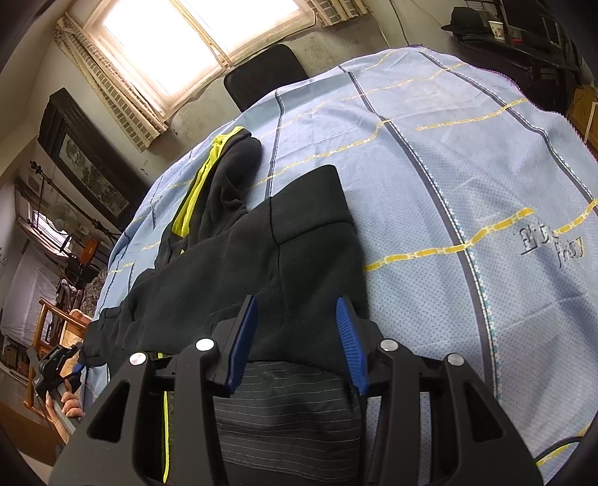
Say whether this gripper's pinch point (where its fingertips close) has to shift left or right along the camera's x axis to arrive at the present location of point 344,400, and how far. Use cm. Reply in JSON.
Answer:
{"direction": "right", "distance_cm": 2.3}

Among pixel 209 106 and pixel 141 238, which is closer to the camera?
pixel 141 238

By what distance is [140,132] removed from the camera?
1.062 m

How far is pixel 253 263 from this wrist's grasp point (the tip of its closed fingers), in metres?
0.059

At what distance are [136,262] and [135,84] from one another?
1409mm

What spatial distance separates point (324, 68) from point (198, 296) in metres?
1.314

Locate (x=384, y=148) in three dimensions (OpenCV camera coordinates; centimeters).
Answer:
(8.7, -9.5, 20.2)

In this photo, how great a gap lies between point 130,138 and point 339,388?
1685 millimetres

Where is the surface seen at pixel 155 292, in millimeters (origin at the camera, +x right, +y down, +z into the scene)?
(-170, 57, 236)

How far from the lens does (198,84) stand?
1043 mm

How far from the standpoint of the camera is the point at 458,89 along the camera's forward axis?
0.623 ft

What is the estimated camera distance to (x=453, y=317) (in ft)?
0.326

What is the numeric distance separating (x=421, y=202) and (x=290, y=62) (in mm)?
1238

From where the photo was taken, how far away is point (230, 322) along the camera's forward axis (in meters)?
0.094

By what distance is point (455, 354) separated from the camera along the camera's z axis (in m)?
0.063

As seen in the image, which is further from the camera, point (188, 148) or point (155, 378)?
point (188, 148)

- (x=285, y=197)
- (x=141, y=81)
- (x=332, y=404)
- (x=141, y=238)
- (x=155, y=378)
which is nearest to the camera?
(x=155, y=378)

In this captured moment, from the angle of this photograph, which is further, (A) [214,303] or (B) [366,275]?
(A) [214,303]

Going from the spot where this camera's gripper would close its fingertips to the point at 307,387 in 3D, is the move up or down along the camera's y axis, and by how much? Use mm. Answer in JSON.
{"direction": "down", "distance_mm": 39}

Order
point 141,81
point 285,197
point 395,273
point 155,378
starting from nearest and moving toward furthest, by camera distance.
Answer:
1. point 155,378
2. point 395,273
3. point 285,197
4. point 141,81

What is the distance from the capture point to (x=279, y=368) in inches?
4.89

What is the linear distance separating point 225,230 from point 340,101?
27.3 centimetres

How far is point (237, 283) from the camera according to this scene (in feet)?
0.575

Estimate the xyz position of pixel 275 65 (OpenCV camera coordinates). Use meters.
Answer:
(-0.112, -0.965, 0.953)

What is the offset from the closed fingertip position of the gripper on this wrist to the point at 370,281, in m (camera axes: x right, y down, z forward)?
(0.046, -0.013, 0.011)

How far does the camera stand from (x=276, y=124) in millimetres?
391

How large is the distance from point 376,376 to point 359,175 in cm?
17.5
